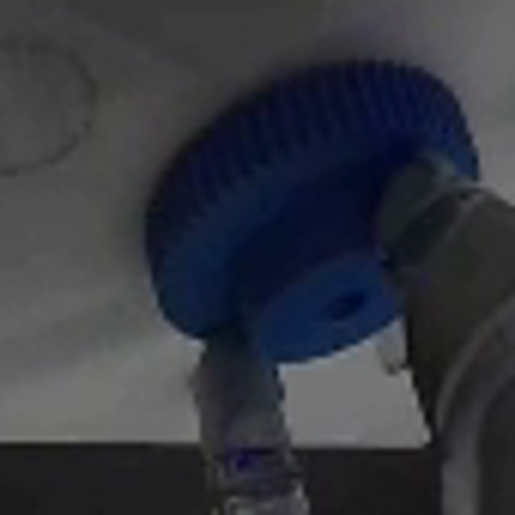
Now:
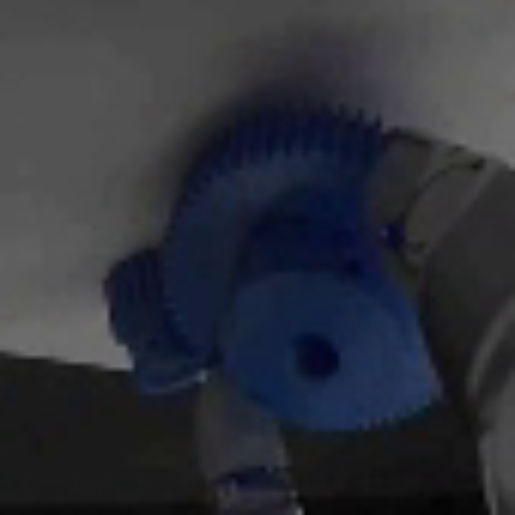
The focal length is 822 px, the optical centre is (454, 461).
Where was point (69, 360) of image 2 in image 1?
[158, 443]
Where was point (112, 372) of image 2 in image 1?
[194, 448]
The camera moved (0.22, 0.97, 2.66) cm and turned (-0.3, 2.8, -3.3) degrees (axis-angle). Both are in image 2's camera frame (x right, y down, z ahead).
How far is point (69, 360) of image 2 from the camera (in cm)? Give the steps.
In image 1: (158, 443)
Lens distortion: too large to triangulate
Depth by eye ~ 18.9 cm
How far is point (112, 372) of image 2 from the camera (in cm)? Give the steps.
In image 1: (194, 448)
Lens distortion: too large to triangulate
Depth by eye ~ 20.5 cm
